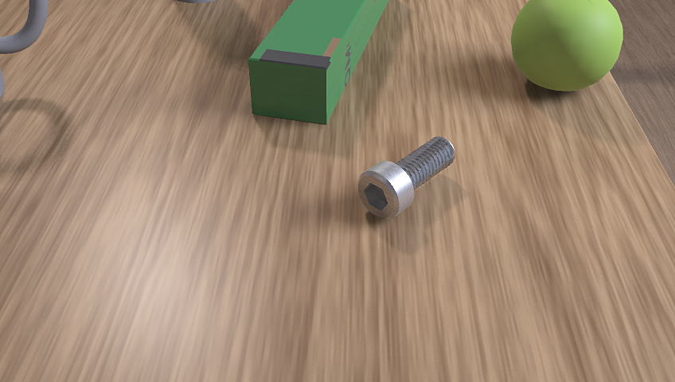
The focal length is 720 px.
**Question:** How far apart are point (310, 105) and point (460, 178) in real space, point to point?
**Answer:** Roughly 9.3 centimeters in a straight line.

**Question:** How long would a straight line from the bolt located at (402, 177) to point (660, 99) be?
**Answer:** 175.6 centimeters

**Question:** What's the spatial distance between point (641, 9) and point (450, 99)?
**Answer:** The distance is about 217.0 centimeters.

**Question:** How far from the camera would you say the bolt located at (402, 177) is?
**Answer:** About 32.4 centimeters from the camera.

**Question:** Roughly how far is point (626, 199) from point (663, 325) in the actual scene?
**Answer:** Around 8.2 centimeters.

